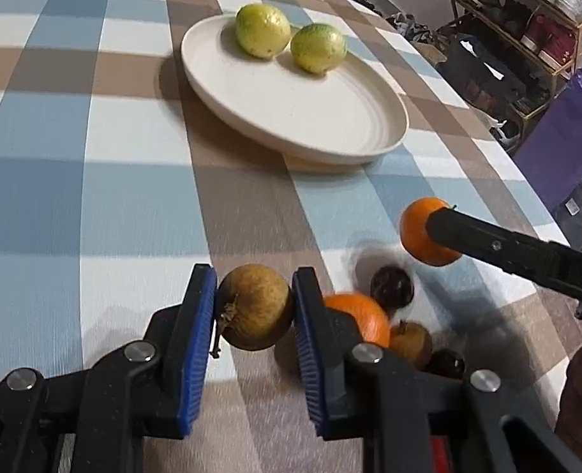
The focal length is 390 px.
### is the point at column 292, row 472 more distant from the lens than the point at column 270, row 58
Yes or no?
No

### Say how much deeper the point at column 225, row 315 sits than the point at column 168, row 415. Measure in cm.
4.7

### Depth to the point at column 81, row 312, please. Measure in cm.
15.6

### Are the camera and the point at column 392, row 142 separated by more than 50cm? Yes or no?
No

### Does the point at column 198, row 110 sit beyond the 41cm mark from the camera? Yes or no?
No

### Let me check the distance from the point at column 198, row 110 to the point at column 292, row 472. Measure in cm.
23.7

